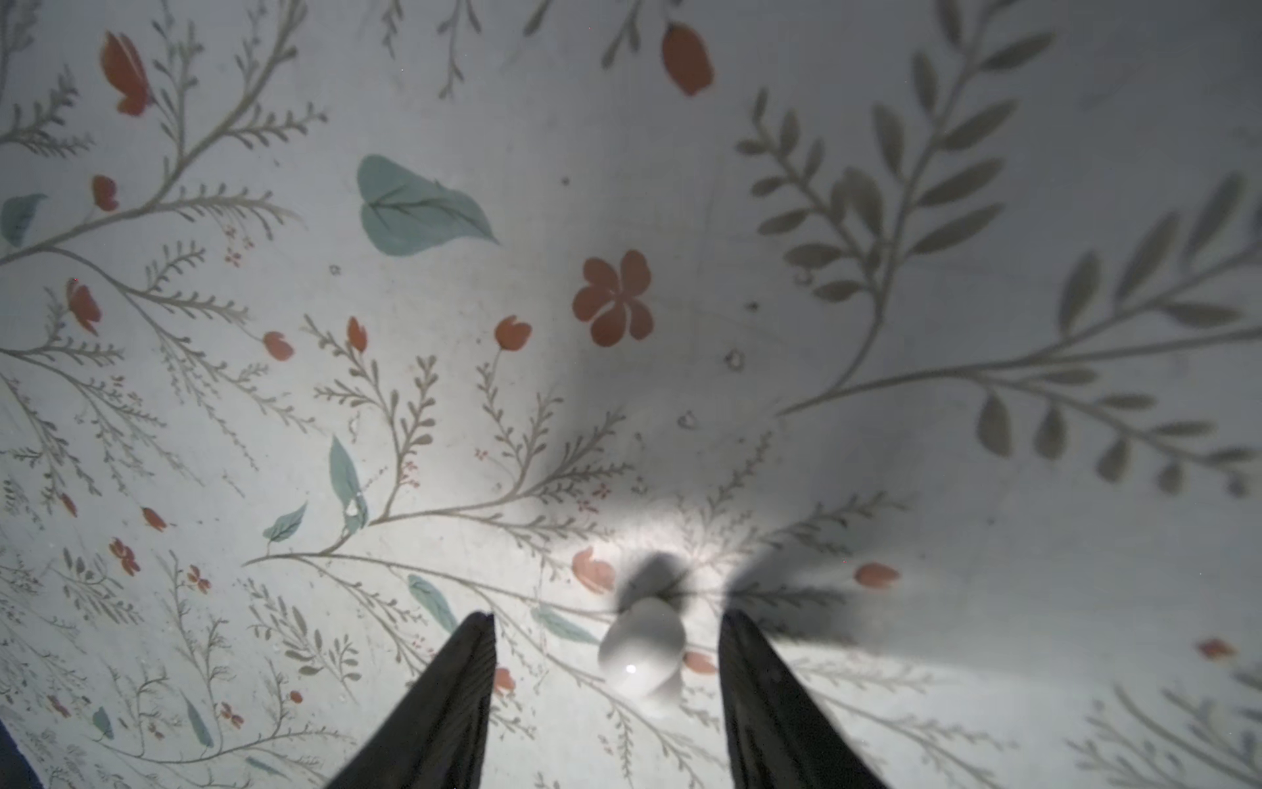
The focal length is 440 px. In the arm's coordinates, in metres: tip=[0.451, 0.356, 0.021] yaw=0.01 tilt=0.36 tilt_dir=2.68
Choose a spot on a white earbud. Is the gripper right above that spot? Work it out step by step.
White earbud: pixel (642, 645)
Spot straight below the gripper: (614, 640)
Gap right in the image ≈ 0.007 m
Gap up in the image ≈ 0.003 m
Image right, in the arm's axes = (cos(yaw), sin(yaw)) = (cos(0.01), sin(0.01)) = (1.000, 0.010)
Image up, in the arm's axes = (-sin(yaw), cos(yaw)) = (-0.010, 1.000)
Move = gap right · image right + gap up · image up = 0.007 · (1.000, 0.010) + 0.003 · (-0.010, 1.000) = (0.007, 0.003) m
New position = tip + move = (0.451, 0.356) + (0.007, 0.003) = (0.458, 0.359) m
Distance to move = √(0.007² + 0.003²) = 0.008 m
Lined up (within 0.02 m)? 0.008 < 0.02, so yes
